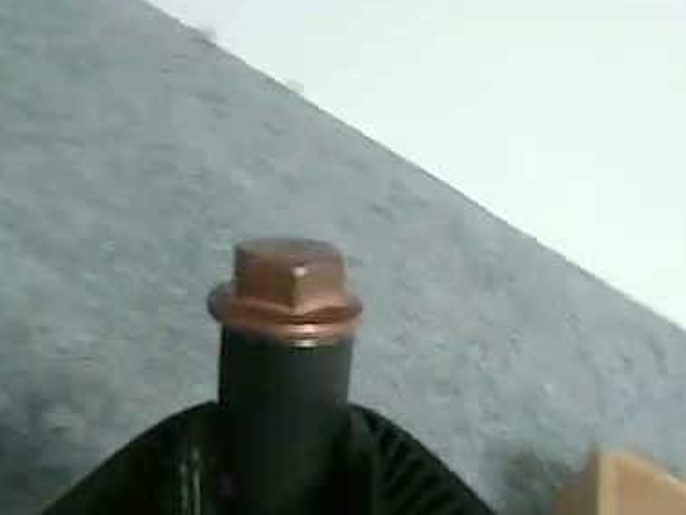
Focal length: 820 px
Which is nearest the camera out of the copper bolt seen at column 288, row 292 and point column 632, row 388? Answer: The copper bolt seen at column 288, row 292
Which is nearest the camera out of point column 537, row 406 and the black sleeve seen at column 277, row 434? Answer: The black sleeve seen at column 277, row 434
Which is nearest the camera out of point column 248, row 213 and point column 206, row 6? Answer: Point column 248, row 213
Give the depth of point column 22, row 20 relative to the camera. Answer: Approx. 40.9cm
